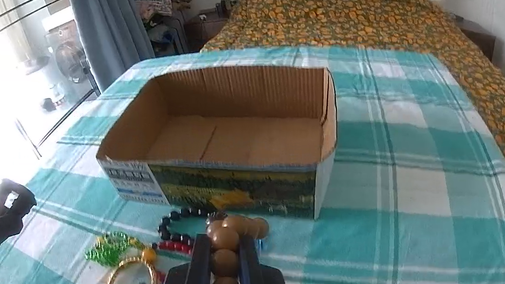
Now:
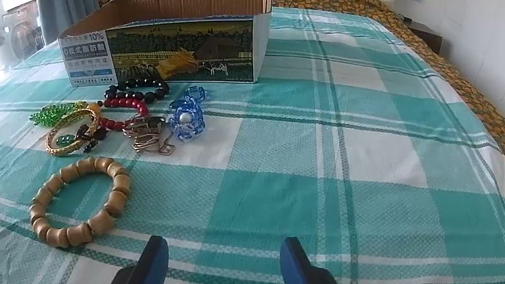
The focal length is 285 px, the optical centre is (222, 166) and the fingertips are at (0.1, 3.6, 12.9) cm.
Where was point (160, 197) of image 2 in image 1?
out of view
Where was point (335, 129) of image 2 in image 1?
out of view
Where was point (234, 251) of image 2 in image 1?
out of view
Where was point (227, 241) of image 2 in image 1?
out of view
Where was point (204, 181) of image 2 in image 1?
out of view
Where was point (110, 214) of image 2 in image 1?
out of view
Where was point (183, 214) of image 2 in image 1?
out of view
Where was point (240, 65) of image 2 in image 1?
[300, 207]
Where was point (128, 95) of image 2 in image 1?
[183, 239]
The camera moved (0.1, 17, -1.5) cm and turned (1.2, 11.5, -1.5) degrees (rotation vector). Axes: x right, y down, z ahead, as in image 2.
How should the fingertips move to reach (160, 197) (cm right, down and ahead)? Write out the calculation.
Match in image 1: out of view, so can't triangulate
Depth ≈ 20.8 cm
Right of the camera = (x - centre x) * depth / focal length = (160 - 222) * 20.8 / 285 = -4.5 cm
Down from the camera = (y - centre y) * depth / focal length = (197 - 166) * 20.8 / 285 = 2.3 cm
From the fingertips = (right, down, depth) - fingertips = (-4.5, 2.3, 20.8) - (0.1, 3.6, 12.9) = (-4.6, -1.3, 7.9) cm
Between the fingers? no
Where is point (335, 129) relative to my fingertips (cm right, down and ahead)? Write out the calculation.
Match in image 1: out of view, so can't triangulate
Depth ≈ 26.0 cm
Right of the camera ≈ 11.0 cm
Down from the camera ≈ -3.6 cm
From the fingertips = (right, down, depth) - fingertips = (11.0, -3.6, 26.0) - (0.1, 3.6, 12.9) = (10.9, -7.2, 13.1) cm
Between the fingers? no
